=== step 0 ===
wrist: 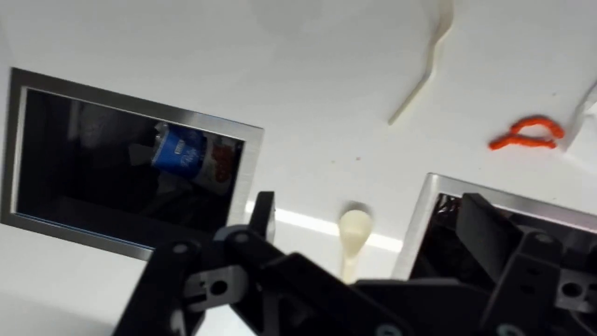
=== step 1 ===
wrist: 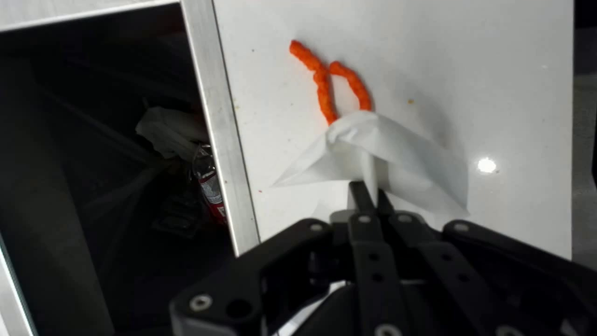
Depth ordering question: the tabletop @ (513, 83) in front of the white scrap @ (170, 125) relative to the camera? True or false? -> true
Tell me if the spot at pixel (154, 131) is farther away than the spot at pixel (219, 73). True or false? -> true
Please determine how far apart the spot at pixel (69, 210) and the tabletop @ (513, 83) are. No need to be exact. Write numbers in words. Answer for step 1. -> thirty-five centimetres
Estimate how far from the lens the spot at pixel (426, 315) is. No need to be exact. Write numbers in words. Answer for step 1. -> eight centimetres
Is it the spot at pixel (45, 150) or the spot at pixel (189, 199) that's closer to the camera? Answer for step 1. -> the spot at pixel (45, 150)
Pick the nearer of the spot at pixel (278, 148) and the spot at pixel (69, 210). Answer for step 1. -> the spot at pixel (278, 148)
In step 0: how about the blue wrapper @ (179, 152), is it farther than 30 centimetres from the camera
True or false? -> true
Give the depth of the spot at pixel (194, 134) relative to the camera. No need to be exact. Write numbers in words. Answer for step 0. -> sixty-five centimetres
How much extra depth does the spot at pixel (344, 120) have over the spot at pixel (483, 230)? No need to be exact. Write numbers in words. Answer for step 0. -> twenty-three centimetres
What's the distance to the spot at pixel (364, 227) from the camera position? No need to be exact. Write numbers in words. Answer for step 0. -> thirty-seven centimetres
